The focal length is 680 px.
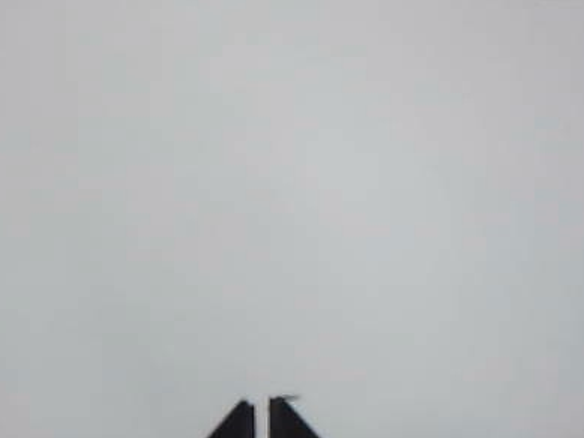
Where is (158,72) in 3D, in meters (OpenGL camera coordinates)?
(-0.142, 0.155, -0.724)

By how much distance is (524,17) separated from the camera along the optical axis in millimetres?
731

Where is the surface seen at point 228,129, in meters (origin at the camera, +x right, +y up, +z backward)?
(-0.068, 0.095, -0.729)

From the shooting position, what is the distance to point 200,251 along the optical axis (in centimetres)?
73.4

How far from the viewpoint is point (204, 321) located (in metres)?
0.738

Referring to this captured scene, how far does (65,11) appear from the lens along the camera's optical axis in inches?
28.30

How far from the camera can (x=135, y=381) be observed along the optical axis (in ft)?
2.422

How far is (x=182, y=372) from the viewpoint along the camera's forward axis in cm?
73.9

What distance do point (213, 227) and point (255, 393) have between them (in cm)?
19.1

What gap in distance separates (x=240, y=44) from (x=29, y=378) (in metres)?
0.432

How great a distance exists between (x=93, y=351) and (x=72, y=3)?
37.3 centimetres

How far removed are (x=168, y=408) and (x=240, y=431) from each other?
670 millimetres

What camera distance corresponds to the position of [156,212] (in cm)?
73.0

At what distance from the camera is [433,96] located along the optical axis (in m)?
0.734

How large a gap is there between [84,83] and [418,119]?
35.5 cm

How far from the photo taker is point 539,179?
742 mm

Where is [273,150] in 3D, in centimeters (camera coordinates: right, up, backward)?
(-1.9, 7.3, -73.2)

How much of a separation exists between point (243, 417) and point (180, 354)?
64.6 centimetres
